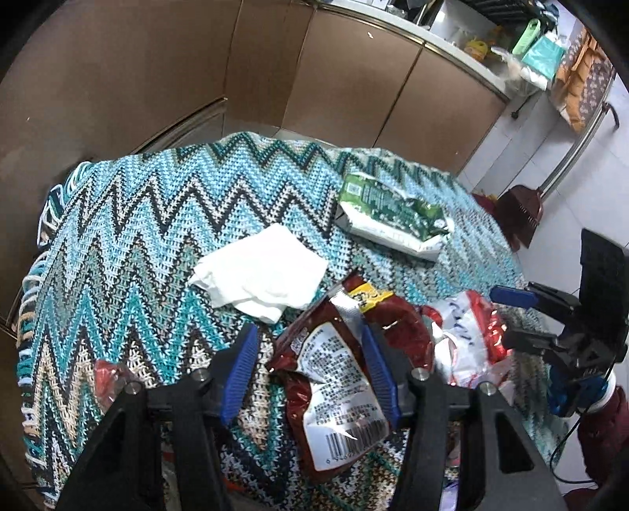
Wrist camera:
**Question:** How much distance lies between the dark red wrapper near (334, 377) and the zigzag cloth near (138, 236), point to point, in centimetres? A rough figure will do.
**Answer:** About 17 cm

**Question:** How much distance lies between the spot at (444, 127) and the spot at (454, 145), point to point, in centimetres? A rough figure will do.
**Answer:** About 11 cm

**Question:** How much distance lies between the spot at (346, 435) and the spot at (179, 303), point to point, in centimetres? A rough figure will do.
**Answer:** About 12 cm

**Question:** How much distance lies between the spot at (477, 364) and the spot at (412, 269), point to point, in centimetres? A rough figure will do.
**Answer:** About 10 cm

